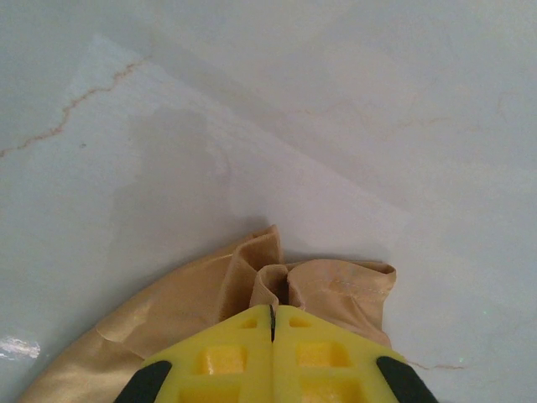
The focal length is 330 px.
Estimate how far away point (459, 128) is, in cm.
18.6
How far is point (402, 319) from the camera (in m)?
0.201
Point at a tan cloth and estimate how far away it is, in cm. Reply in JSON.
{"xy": [247, 274], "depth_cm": 14.9}
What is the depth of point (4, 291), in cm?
13.8
